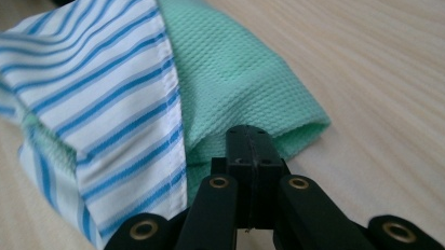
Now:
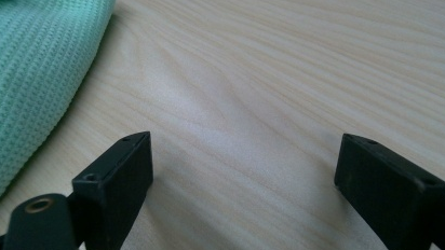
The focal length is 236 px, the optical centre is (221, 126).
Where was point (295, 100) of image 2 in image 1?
[393, 126]
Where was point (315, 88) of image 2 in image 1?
[419, 117]
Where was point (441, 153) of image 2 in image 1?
out of view
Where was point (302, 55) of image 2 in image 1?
[410, 76]
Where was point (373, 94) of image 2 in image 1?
out of view
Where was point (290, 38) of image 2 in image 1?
[398, 54]
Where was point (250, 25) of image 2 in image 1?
[354, 33]
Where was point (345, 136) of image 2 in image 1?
on the gripper
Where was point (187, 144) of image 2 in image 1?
hidden
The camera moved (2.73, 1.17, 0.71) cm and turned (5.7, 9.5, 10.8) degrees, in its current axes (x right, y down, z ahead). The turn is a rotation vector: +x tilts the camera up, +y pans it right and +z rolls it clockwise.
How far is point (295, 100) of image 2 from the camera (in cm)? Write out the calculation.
Same point in image 1: (393, 126)
Lens distortion: small
With the camera's turn undone = (393, 126) rotated by (-5.7, -9.5, -10.8) degrees = (339, 123)
Parallax in x = 339 - 295 = 44 px
Pixels from centre = 339 - 221 = 118 px
Depth = (focal length * move right - pixels from centre * move ahead) / parallax = (236 * 2.73 - 118 * 0.71) / 44 = (644.28 - 83.78) / 44 = 560.5 / 44 = 12.7 cm
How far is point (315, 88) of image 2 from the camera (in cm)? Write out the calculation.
Same point in image 1: (419, 117)
Lens distortion: small
With the camera's turn undone = (419, 117) rotated by (-5.7, -9.5, -10.8) degrees = (357, 111)
Parallax in x = 357 - 315 = 42 px
Pixels from centre = 357 - 221 = 136 px
Depth = (focal length * move right - pixels from centre * move ahead) / parallax = (236 * 2.73 - 136 * 0.71) / 42 = (644.28 - 96.56) / 42 = 547.72 / 42 = 13.0 cm
